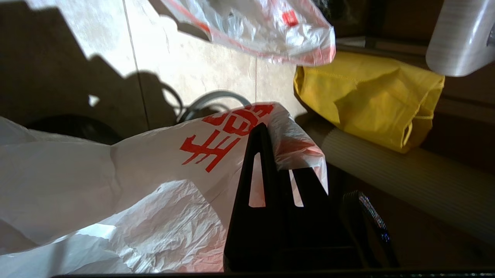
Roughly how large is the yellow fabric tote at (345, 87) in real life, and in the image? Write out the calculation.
True size ≈ 36.7 cm
Opposite edges: (296, 71), (433, 118)
Size in the image = √((433 - 296)² + (118 - 71)²) = 145 px
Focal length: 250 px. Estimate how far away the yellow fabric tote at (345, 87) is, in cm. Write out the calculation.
Distance from the camera = focal length × true size / size in the image = 250 × 36.7 / 145 = 63.3 cm
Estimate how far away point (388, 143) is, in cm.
65.8
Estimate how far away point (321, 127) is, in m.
0.793
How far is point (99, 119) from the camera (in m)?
0.465
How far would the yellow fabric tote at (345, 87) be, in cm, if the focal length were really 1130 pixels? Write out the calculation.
Distance from the camera = focal length × true size / size in the image = 1130 × 36.7 / 145 = 286.0 cm
